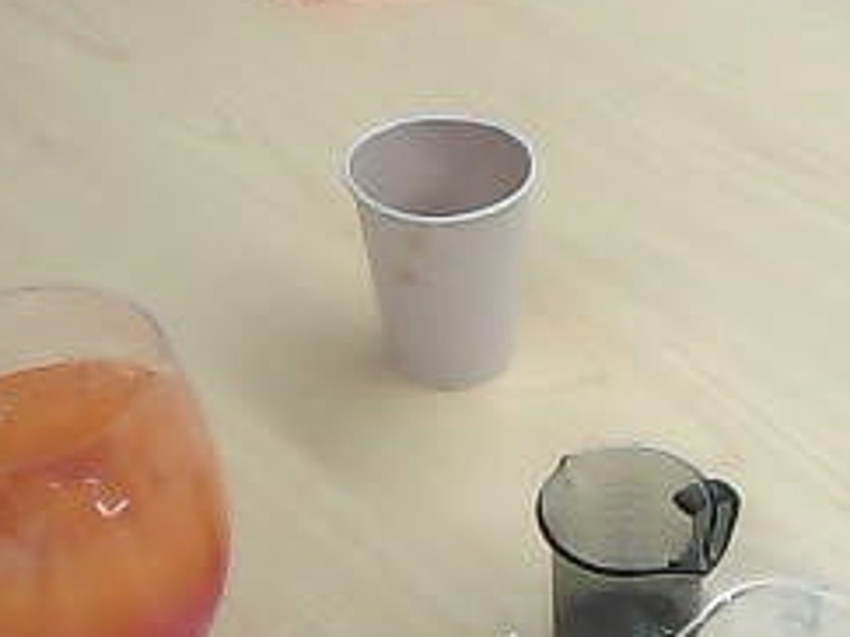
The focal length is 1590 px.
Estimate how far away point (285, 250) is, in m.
0.734
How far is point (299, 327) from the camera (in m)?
0.689
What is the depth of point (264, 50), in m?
0.891
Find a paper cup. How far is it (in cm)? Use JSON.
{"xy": [442, 180], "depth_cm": 66.3}
